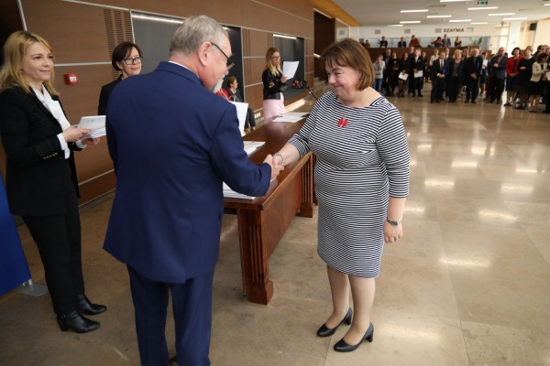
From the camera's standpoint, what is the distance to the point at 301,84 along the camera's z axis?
3748 mm

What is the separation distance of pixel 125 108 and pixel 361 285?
1.31 m

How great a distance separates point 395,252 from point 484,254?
66 centimetres

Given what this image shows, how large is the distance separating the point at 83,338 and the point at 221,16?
232 inches

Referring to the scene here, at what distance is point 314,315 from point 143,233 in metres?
1.34

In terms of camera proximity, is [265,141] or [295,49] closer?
[265,141]

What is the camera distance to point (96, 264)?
287 centimetres

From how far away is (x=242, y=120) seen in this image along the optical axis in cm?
203

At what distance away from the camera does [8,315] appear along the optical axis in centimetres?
231

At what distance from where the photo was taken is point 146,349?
1531 millimetres

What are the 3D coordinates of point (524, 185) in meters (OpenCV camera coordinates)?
(2.87, 0.03, 4.29)

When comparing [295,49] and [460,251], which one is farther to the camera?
[295,49]

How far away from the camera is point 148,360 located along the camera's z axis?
1.55 m

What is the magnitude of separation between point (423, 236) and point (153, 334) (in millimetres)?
2405

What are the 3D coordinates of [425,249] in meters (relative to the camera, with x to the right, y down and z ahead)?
(1.19, 0.52, 2.95)

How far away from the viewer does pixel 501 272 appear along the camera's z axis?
262 centimetres

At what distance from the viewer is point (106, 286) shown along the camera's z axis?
258 centimetres

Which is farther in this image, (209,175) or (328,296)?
(328,296)

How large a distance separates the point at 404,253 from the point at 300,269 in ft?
2.76

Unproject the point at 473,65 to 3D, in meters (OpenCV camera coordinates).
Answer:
(5.62, -3.33, 10.59)

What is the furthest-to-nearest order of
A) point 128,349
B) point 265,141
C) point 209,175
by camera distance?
point 265,141 > point 128,349 > point 209,175

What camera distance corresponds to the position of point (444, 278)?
8.38ft

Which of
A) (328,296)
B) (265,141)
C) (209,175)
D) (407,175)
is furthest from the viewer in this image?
(265,141)
